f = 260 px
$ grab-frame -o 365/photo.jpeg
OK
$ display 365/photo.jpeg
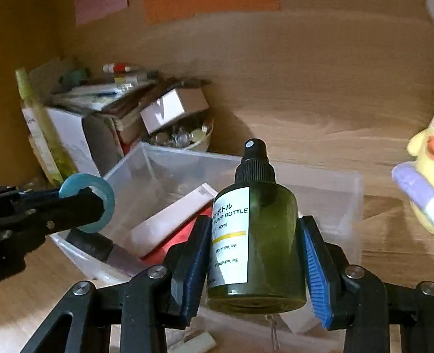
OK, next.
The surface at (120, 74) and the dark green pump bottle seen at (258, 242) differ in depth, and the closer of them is the dark green pump bottle seen at (258, 242).
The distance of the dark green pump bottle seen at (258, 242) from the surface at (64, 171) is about 0.402 m.
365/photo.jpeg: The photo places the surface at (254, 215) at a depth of 0.099 m.
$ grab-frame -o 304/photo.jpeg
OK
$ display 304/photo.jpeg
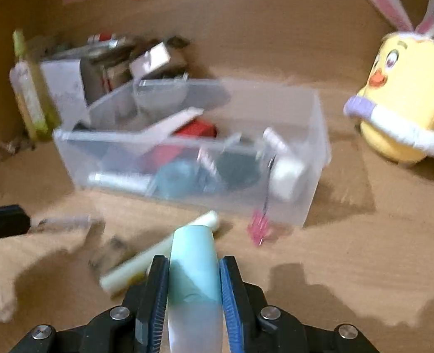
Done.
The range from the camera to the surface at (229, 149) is 0.185 m.
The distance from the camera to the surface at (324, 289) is 0.166 m.
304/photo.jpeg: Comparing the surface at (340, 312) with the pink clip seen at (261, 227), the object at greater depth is the pink clip seen at (261, 227).
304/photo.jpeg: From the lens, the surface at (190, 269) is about 0.110 m away.
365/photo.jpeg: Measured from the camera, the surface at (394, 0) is 0.185 m away.
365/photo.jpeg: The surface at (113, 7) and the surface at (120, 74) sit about 0.121 m from each other.
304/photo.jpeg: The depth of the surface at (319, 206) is 0.238 m.
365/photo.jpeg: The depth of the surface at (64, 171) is 0.382 m.
